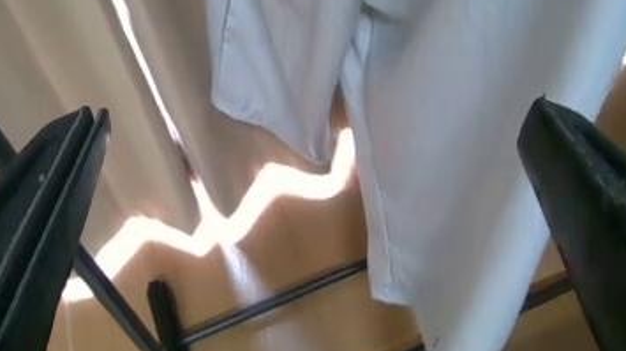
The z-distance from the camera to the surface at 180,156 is 74.7 centimeters.
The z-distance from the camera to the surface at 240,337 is 83.6 centimeters.
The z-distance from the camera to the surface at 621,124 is 99.1 centimeters.
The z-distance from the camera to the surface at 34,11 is 54.2 centimeters.
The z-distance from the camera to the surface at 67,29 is 56.3 centimeters.
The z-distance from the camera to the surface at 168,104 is 67.5 centimeters.
